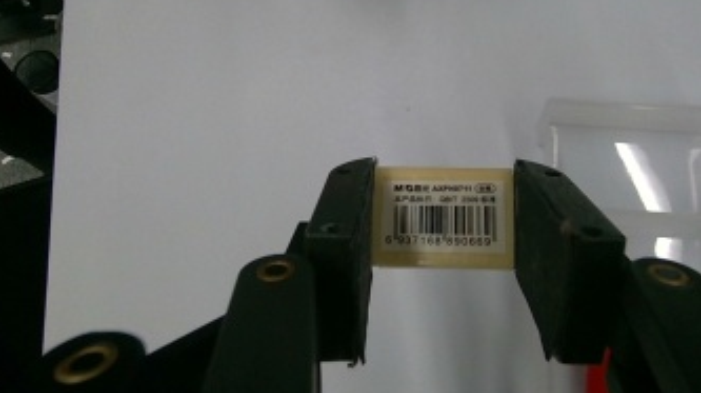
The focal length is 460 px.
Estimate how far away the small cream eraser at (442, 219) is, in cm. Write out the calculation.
Real span ≈ 1.8 cm
Endpoints: (442, 265), (444, 168)
Span in the image = √((444 − 442)² + (265 − 168)²) = 97 px
Distance from the camera = focal length × real span / span in the image = 460 × 1.8 / 97 = 8.5 cm
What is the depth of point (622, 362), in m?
0.07
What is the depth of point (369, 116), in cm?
20.1
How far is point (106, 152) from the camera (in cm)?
20.5
